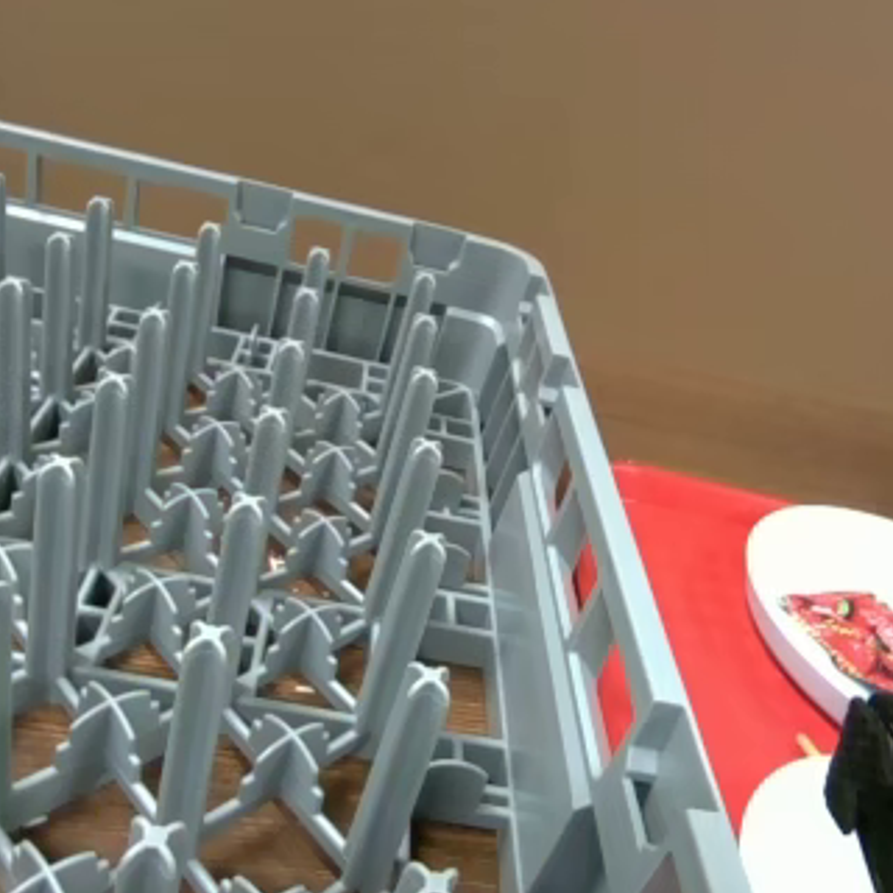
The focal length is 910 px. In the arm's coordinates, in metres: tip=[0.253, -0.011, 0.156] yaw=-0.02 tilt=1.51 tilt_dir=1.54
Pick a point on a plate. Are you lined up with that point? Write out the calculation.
Plate: pixel (827, 548)
Going straight down, the gripper lands: below the picture
Offset right in the picture ≈ 0.257 m
Offset up in the picture ≈ 0.306 m
Picture right, in the arm's axes = (cos(yaw), sin(yaw)) = (cos(-0.02), sin(-0.02)) = (1.000, -0.020)
Picture up, in the arm's axes = (-sin(yaw), cos(yaw)) = (0.020, 1.000)
Move = offset right * picture right + offset up * picture up = 0.257 * (1.000, -0.020) + 0.306 * (0.020, 1.000) = (0.263, 0.301) m
New position = tip + move = (0.253, -0.011) + (0.263, 0.301) = (0.516, 0.290) m
Length of the move = sqrt(0.263^2 + 0.301^2) = 0.400 m
Lined up (within 0.02 m)? 0.400 >= 0.02, so no
